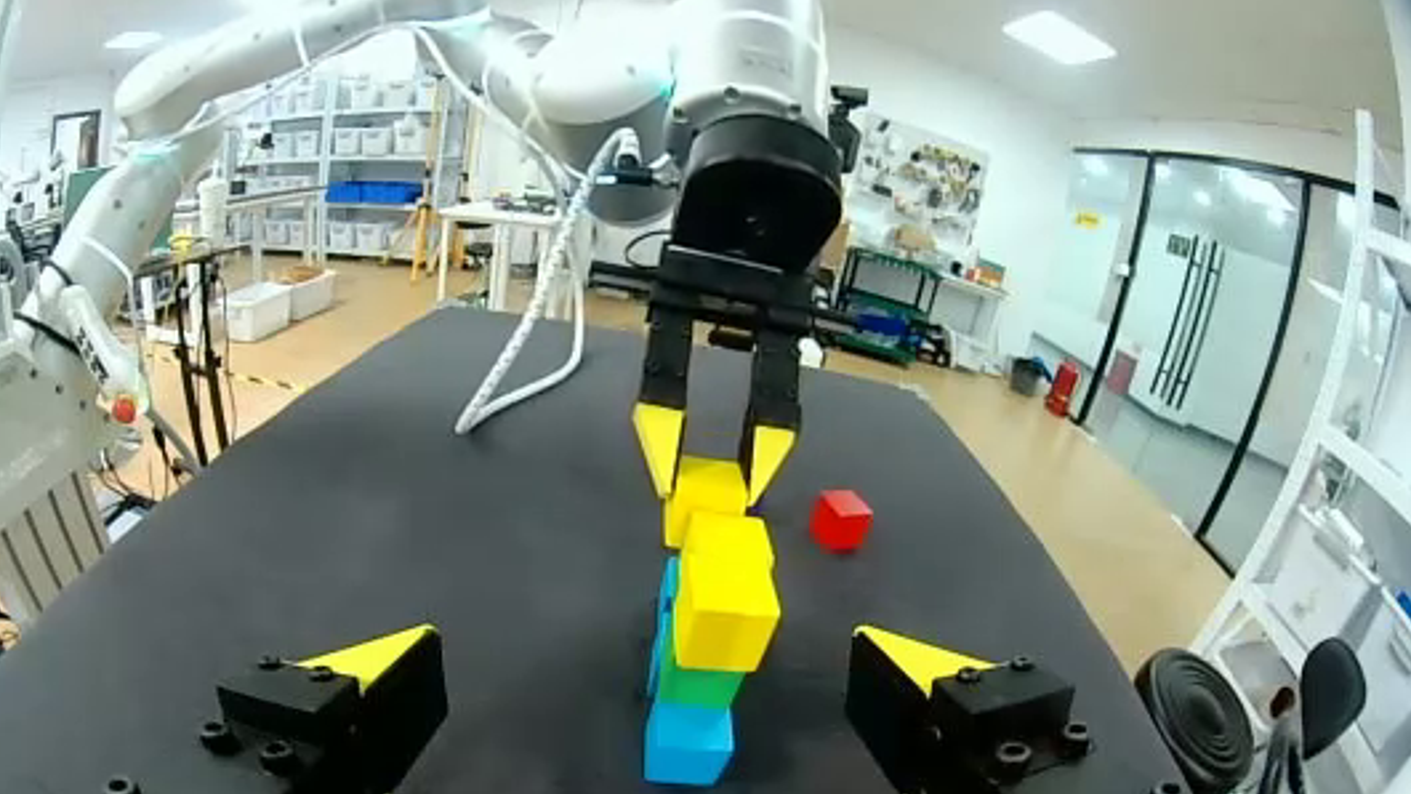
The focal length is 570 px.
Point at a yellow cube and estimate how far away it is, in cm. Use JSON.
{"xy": [712, 483], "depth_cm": 24.8}
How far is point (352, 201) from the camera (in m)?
3.915
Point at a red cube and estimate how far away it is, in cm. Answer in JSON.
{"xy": [842, 518], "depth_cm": 36.3}
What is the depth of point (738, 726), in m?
0.234
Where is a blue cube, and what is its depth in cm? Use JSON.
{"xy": [688, 739], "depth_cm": 19.3}
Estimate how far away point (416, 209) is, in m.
3.894
